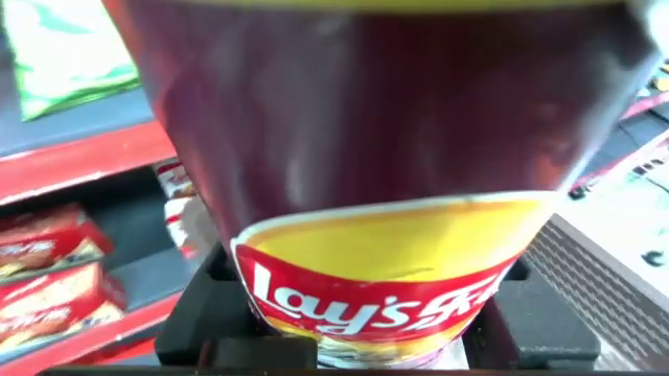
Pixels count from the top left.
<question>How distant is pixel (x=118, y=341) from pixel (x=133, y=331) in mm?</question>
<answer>71 mm</answer>
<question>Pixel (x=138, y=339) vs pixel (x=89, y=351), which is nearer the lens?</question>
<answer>Pixel (x=89, y=351)</answer>
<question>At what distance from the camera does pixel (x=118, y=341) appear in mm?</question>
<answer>666 mm</answer>
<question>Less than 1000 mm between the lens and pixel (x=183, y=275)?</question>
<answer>Yes</answer>
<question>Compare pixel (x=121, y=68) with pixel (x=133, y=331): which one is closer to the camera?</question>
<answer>Pixel (x=121, y=68)</answer>
